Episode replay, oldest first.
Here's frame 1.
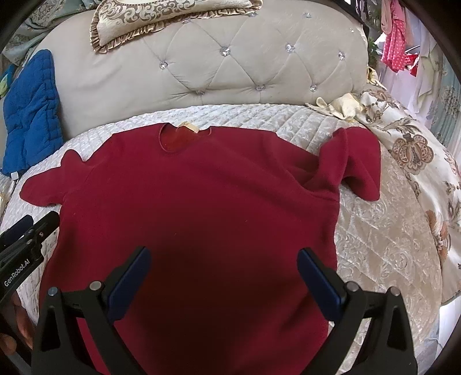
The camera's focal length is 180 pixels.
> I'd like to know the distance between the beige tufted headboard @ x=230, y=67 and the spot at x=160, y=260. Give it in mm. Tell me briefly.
Best guess: 425mm.
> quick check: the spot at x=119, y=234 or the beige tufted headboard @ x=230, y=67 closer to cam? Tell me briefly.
the spot at x=119, y=234
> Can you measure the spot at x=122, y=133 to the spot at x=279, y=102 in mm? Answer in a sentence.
It's about 404mm.
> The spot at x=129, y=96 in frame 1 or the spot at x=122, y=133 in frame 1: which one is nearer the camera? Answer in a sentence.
I'd say the spot at x=122, y=133 in frame 1.
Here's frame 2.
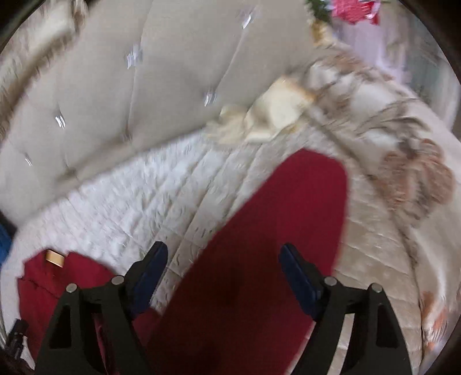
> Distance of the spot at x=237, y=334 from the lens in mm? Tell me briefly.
Depth: 105mm.
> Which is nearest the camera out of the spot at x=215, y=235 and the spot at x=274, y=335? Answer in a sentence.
It looks like the spot at x=274, y=335 is nearer.
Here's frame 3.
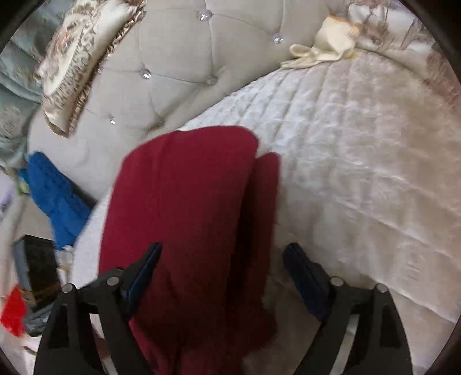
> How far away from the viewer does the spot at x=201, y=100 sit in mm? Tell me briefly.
322mm from the camera.
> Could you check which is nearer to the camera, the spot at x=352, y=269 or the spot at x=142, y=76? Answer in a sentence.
The spot at x=352, y=269 is in front.
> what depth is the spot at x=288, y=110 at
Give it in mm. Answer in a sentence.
I'd say 170mm.
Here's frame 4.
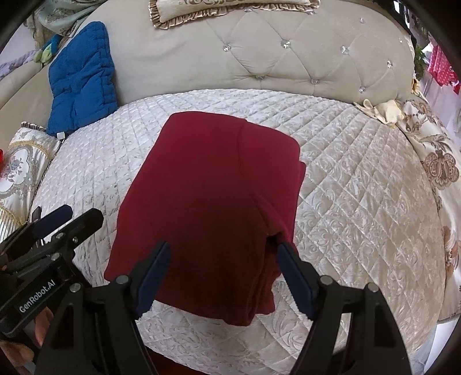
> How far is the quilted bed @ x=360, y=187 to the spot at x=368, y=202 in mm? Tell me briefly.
Roughly 28mm in a straight line.
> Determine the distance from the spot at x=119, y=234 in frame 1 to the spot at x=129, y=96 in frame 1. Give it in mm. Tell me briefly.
Around 429mm, point to point.
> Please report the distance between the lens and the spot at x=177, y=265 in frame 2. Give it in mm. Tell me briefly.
About 156mm from the camera.
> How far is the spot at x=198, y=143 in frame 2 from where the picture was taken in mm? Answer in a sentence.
That's 261mm.
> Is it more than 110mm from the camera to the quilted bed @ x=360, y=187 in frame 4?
Yes
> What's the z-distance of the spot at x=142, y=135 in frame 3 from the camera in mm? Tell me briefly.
About 379mm from the camera.
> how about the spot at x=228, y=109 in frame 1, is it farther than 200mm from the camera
Yes
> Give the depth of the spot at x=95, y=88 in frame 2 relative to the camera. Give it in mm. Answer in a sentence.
It's about 166mm away.
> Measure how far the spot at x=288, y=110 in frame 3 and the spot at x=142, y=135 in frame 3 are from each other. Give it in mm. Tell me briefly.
Estimated: 345mm.
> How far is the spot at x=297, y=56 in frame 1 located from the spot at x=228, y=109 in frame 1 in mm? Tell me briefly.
Just about 237mm.
